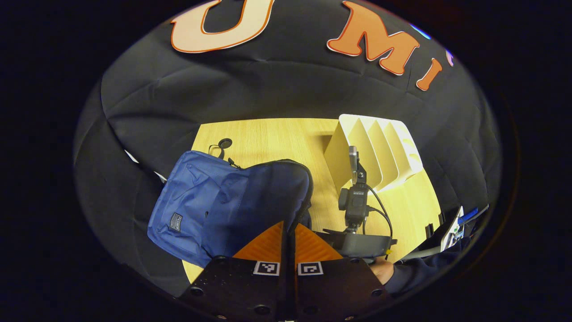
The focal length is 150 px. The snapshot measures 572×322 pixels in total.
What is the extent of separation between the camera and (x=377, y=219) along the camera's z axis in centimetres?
39.9

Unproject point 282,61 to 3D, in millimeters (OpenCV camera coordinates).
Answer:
(-10, -345, 320)

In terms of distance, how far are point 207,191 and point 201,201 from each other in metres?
0.032

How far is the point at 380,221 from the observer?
39.5cm

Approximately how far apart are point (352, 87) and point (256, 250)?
0.591m

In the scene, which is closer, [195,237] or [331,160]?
[195,237]

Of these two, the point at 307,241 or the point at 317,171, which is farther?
the point at 317,171

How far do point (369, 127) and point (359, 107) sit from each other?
0.163 meters

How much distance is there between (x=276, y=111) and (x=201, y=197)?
451 mm

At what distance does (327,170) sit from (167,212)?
51.4 cm

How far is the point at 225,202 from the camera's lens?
0.301 metres

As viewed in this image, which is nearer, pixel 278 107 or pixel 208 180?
pixel 208 180

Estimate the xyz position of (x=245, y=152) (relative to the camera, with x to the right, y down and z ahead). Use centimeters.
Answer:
(-14.9, -5.3, 50.9)

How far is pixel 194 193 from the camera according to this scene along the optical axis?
286 mm

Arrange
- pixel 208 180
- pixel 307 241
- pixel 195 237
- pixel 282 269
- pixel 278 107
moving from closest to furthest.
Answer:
1. pixel 282 269
2. pixel 307 241
3. pixel 195 237
4. pixel 208 180
5. pixel 278 107

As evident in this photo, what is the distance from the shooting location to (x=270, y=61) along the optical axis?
31.4 centimetres

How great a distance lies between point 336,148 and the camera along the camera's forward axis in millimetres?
432

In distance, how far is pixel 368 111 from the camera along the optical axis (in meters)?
0.554

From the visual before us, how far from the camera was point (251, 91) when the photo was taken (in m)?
0.425

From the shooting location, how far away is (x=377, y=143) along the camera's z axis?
0.431 m

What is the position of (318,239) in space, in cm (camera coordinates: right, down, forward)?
(2.7, 7.0, 10.3)

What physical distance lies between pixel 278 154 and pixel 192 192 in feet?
1.075

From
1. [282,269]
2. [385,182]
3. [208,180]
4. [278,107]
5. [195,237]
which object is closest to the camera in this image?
[282,269]
